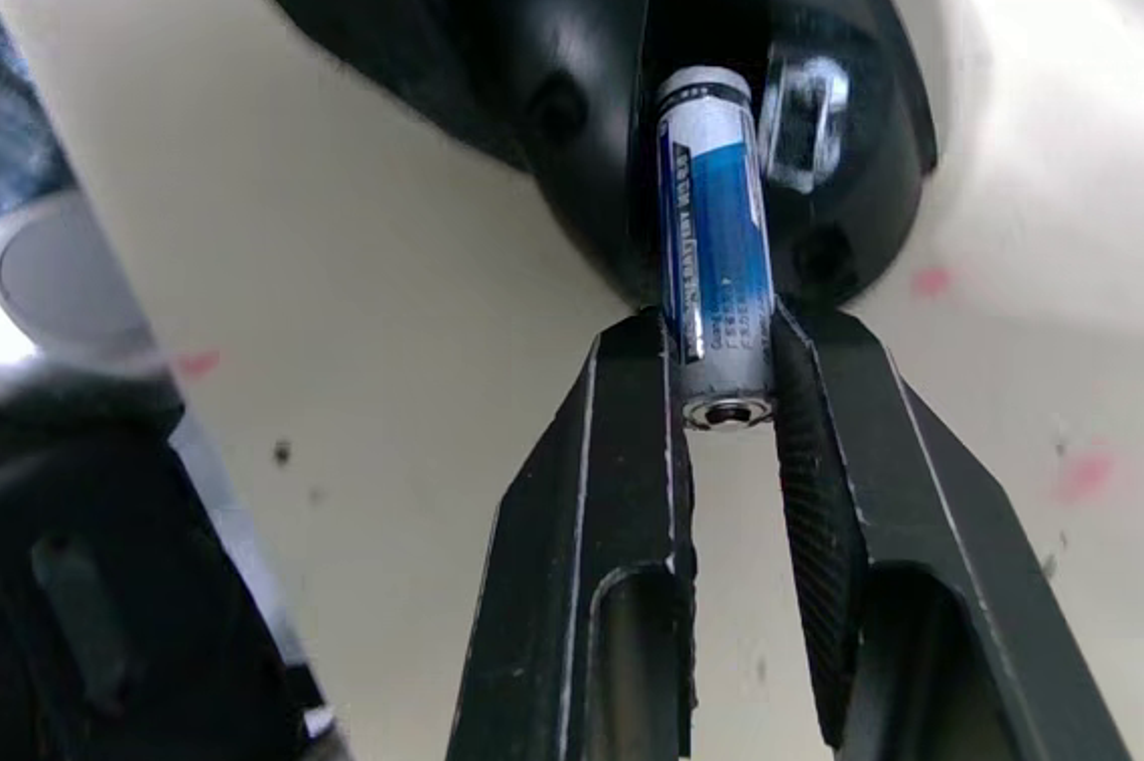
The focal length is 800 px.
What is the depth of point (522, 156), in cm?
12.7
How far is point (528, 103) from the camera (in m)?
0.117
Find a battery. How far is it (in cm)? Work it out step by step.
Pixel: (718, 292)
Edge pixels: (662, 253), (766, 241)
Apparent span = √((766 - 662)² + (253 - 241)²) = 105 px
True span ≈ 1.3 cm
Distance = focal length × true span / apparent span = 800 × 1.3 / 105 = 9.9 cm
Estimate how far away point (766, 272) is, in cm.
9.7
